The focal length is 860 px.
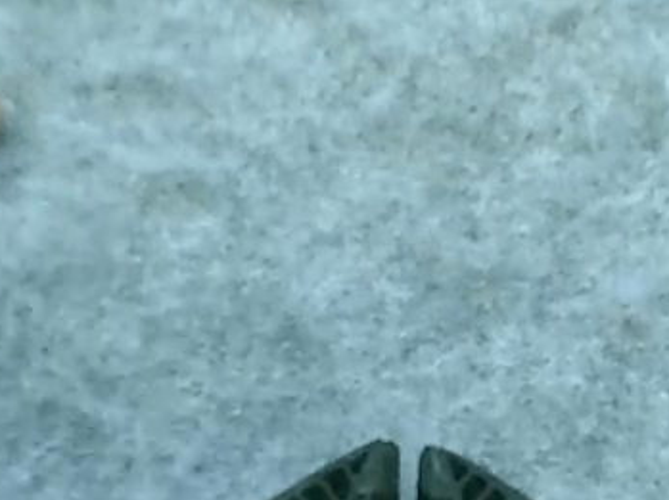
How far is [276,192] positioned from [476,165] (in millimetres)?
34

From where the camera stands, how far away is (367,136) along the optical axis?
0.15 meters

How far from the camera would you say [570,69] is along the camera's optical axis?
0.495 feet

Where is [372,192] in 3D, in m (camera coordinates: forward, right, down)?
(0.145, 0.006, -0.010)

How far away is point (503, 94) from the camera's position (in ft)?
0.49

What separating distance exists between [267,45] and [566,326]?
0.07m

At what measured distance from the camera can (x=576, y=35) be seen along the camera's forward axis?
0.15 metres

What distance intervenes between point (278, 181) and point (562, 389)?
0.190 feet

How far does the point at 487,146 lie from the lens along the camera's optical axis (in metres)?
0.15

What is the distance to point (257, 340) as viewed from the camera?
138 mm

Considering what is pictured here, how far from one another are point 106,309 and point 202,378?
0.059 ft

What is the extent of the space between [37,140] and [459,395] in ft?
0.26

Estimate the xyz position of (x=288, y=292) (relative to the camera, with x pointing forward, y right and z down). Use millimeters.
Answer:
(140, -7, 7)

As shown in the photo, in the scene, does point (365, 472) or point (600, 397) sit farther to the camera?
point (600, 397)

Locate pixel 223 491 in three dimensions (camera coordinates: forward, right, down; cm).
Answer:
(13.3, -1.7, 3.7)

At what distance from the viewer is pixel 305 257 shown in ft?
0.47

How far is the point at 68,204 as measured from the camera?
0.14 m

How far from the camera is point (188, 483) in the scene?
0.13m

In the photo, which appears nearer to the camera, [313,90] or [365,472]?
[365,472]

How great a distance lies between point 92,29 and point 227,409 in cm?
6.6
